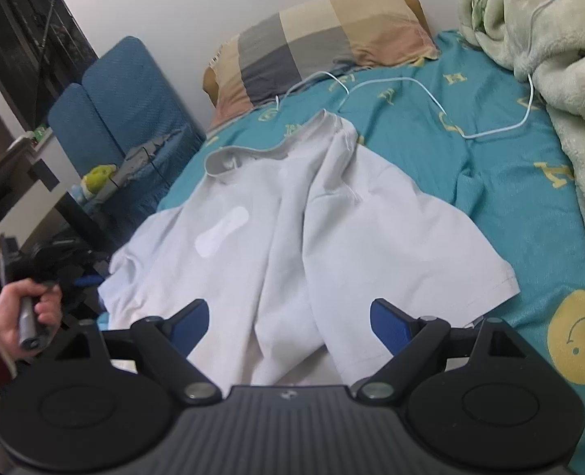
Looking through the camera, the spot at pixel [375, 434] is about 4.3 cm away.
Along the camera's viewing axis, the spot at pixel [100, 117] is 111.9 cm out.
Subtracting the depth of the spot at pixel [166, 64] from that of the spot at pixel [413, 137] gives -68.0 cm.
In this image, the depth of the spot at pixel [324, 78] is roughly 73.2 cm.
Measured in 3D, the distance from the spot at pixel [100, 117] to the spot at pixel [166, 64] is 40.0 cm.
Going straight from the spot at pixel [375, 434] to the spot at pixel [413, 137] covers 41.6 cm.
